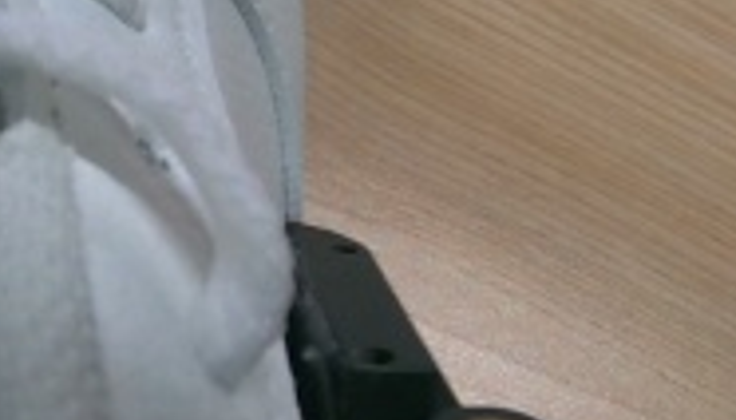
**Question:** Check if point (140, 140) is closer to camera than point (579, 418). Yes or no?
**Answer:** yes

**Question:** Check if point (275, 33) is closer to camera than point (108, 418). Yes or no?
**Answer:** no

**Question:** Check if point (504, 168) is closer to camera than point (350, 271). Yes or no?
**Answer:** no

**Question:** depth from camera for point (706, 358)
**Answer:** It's 17.3 centimeters away.

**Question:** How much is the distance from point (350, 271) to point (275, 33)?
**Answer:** Best guess: 4.8 centimeters.

